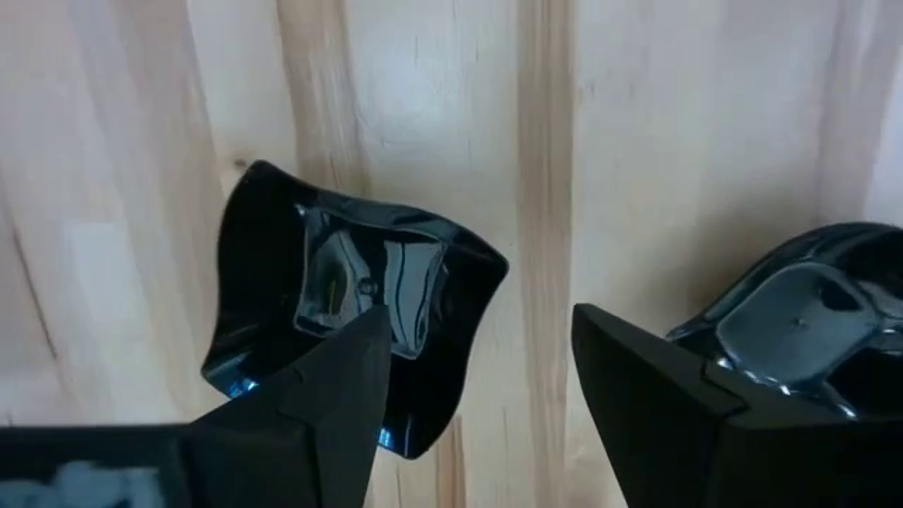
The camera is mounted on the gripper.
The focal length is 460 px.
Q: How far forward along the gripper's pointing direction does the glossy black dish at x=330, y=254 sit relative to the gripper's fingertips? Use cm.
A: 6.4 cm
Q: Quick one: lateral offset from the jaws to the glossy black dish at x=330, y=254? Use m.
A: left by 0.055 m
